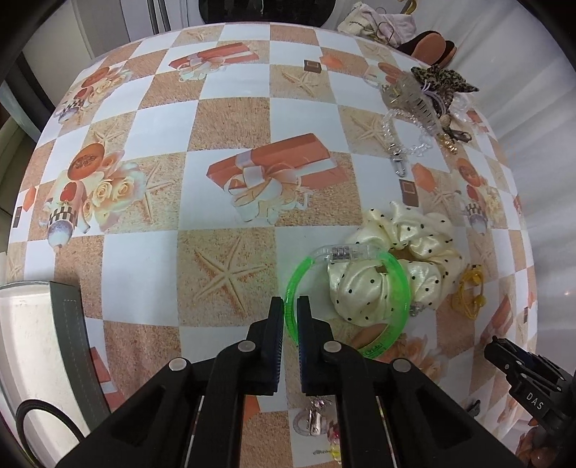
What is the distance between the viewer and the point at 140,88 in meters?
0.169

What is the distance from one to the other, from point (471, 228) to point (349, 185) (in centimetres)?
16.0

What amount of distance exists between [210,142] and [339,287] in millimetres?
147

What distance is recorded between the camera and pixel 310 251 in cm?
15.1

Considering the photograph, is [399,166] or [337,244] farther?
[399,166]

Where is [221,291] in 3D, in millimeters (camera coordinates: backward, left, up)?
(-135, 43, -36)

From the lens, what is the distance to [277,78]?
194 millimetres

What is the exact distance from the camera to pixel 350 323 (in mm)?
142

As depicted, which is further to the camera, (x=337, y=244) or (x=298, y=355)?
(x=337, y=244)

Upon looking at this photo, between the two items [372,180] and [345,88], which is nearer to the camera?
[372,180]

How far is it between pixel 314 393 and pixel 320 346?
0.065 feet

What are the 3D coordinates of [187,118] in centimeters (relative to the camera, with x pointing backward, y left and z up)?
(-16.6, 9.0, 10.5)

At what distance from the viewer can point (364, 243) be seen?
0.145m

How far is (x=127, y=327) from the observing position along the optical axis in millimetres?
116

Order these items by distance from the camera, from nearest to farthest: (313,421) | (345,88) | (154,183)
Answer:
1. (313,421)
2. (154,183)
3. (345,88)

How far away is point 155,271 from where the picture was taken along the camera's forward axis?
0.131 m

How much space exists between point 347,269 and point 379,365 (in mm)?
72

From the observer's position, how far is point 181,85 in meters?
0.176

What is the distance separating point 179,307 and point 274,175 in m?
0.115

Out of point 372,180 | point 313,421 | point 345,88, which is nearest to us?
point 313,421

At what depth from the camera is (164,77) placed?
176mm

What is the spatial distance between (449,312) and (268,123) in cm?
23.6

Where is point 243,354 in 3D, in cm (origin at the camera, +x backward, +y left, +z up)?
(-7.1, 1.6, -4.3)
